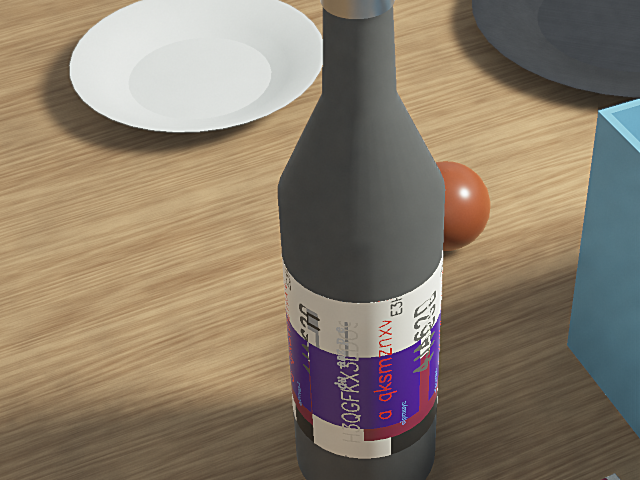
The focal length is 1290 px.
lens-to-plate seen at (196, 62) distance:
99.1 centimeters
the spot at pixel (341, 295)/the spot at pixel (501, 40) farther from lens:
The spot at pixel (501, 40)
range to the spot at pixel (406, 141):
55.2 centimeters
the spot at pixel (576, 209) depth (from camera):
85.3 centimeters
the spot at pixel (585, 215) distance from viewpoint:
69.4 centimeters
